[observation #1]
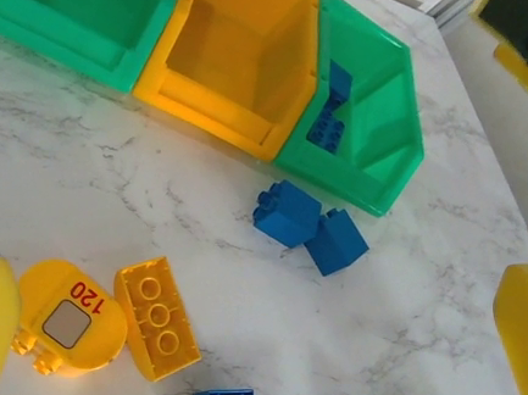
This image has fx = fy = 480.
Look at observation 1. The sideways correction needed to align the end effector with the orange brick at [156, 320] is 5.9 cm left.
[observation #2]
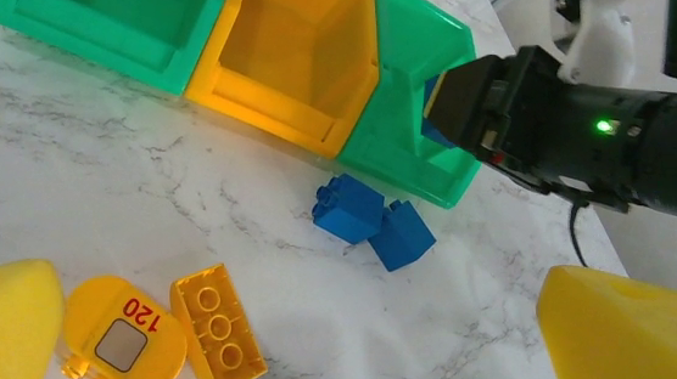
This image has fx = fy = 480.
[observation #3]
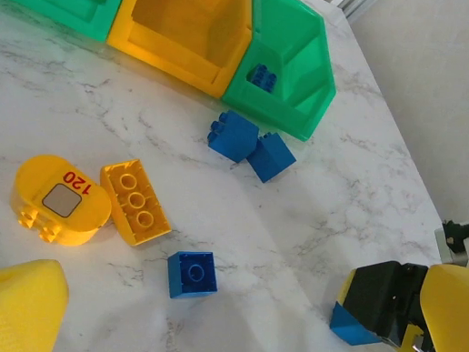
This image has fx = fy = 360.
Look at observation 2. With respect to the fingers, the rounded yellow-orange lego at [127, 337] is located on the left.
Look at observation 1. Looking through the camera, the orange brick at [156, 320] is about 28.1 cm away.
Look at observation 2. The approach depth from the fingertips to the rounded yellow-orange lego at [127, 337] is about 7.7 cm.
